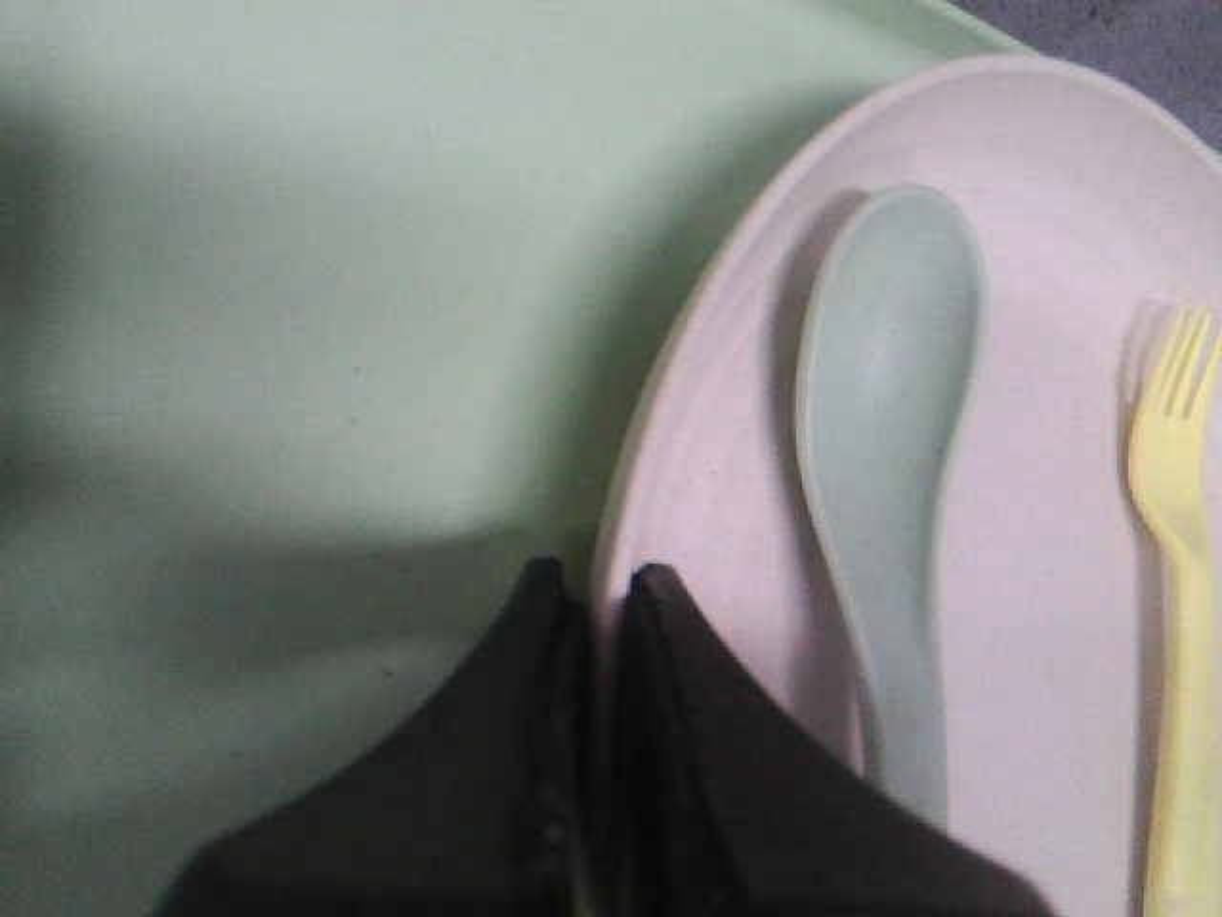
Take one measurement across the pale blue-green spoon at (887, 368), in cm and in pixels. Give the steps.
True size: about 8.9 cm
Edges: (863, 701), (901, 187)
Size in pixels = sqrt((901 - 863)^2 + (701 - 187)^2) = 515 px
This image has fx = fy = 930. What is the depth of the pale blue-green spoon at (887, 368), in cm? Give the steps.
Depth = focal length * true size / size in pixels = 930 * 8.9 / 515 = 16.1 cm
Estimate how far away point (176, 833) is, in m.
0.10
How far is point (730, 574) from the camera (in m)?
0.15
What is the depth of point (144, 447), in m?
0.11
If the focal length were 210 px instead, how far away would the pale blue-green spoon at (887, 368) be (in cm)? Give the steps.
Depth = focal length * true size / size in pixels = 210 * 8.9 / 515 = 3.6 cm
